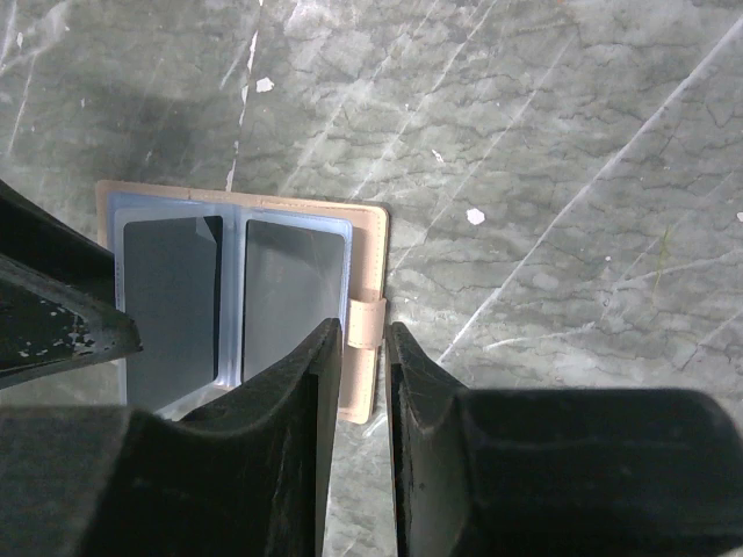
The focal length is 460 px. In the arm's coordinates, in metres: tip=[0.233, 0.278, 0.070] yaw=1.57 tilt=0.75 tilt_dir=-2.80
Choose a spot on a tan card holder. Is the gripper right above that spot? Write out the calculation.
Tan card holder: at (367, 304)
Spot straight below the gripper: (413, 288)
Offset right in the image ≈ -0.018 m
Offset up in the image ≈ -0.005 m
Image right, in the arm's axes = (cos(yaw), sin(yaw)) = (cos(1.57), sin(1.57)) = (0.001, 1.000)
Image up, in the arm's axes = (-sin(yaw), cos(yaw)) = (-1.000, 0.001)
Move = offset right × image right + offset up × image up = -0.018 × (0.001, 1.000) + (-0.005) × (-1.000, 0.001) = (0.005, -0.018) m
Target = tip + move = (0.233, 0.278) + (0.005, -0.018) = (0.238, 0.260) m
Length of the move = √(0.005² + (-0.018)²) = 0.019 m
Lined up (within 0.02 m)? 0.019 < 0.02, so yes
